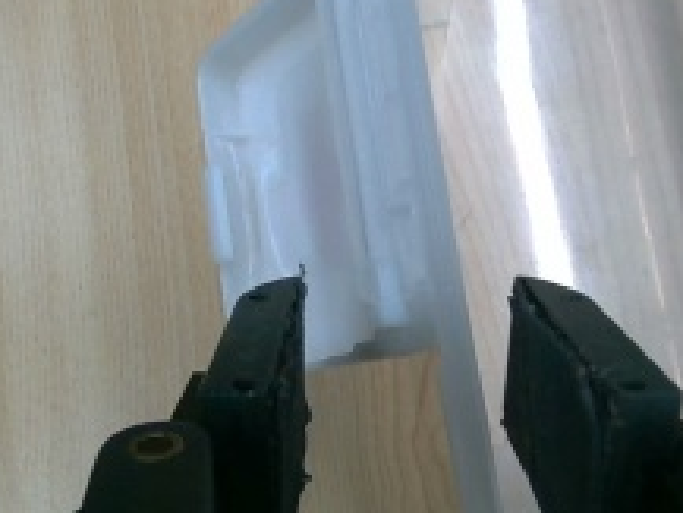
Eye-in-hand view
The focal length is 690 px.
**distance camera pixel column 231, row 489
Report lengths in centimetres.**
7.7cm.

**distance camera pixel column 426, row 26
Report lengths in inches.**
7.8in.

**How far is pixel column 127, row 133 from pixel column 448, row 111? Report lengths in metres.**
0.093m.

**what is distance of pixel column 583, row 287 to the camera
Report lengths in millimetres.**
182mm.

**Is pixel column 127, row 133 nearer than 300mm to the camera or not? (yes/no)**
Yes.

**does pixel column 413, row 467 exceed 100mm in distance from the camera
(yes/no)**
Yes.

